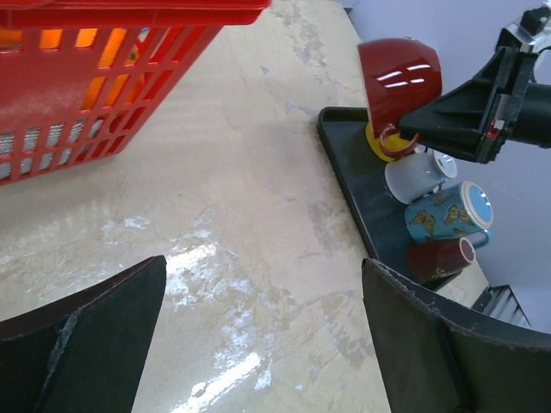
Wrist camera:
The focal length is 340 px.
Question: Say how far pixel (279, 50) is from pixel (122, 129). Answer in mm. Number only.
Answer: 376

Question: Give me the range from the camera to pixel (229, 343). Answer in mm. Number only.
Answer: 348

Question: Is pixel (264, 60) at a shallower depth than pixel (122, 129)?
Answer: No

